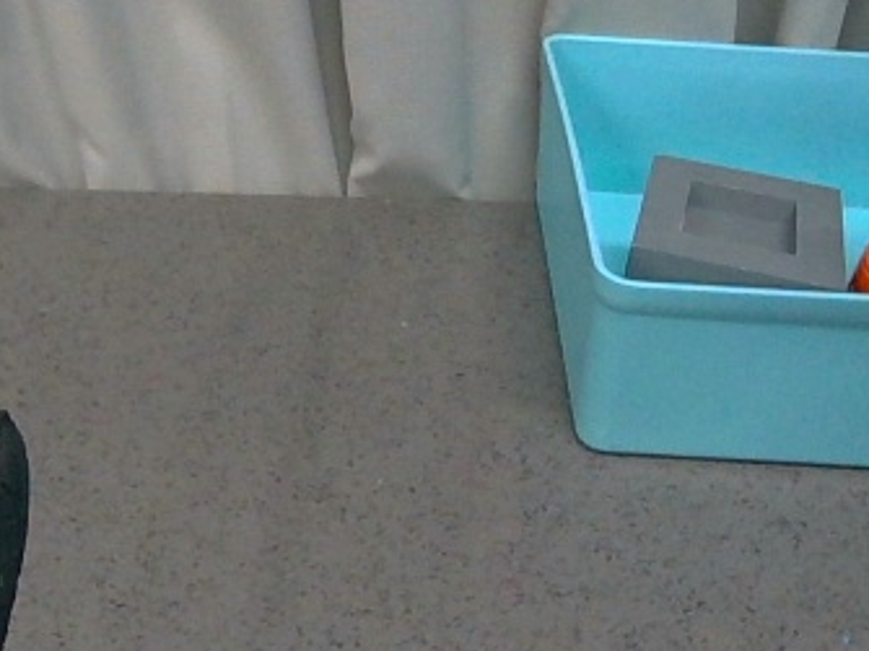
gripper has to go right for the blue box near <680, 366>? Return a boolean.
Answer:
true
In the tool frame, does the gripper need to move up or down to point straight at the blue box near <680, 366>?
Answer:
down
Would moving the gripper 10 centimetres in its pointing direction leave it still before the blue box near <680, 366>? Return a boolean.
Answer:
true
